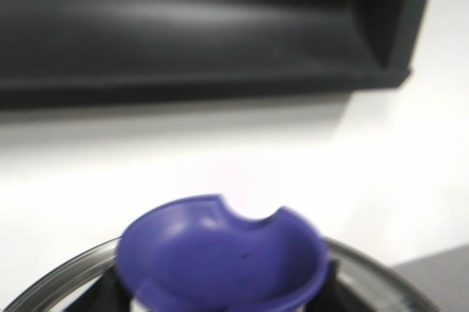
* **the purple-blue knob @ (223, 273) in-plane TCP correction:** Right: 0.0 inches, up: 0.2 inches
